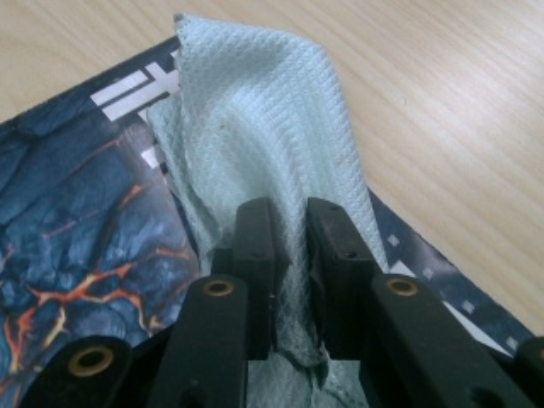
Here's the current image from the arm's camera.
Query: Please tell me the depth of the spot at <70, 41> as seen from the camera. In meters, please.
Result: 0.149
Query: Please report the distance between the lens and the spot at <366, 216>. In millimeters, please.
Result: 115
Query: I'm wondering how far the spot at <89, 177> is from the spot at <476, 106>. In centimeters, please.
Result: 16.3
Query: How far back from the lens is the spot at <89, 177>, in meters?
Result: 0.117
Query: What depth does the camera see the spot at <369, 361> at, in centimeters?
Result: 7.1
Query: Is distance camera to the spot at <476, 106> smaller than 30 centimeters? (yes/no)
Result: Yes
